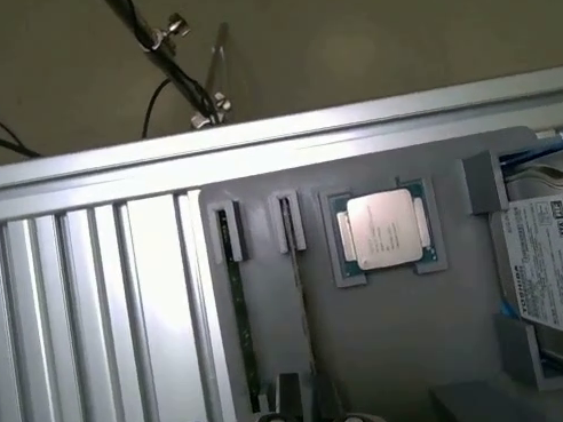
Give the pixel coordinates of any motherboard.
Not found.
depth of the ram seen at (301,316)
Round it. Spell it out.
Twenty-six centimetres.
